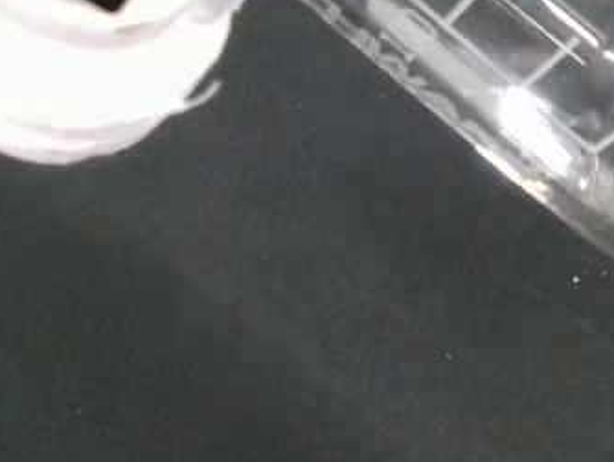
| range to pixel (440, 435) | 0.232 m |
| depth to pixel (125, 186) | 0.231 m |
| depth to pixel (160, 275) | 0.228 m |
| pixel (318, 205) observed depth | 0.240 m |
| distance from camera to pixel (22, 339) | 0.218 m |
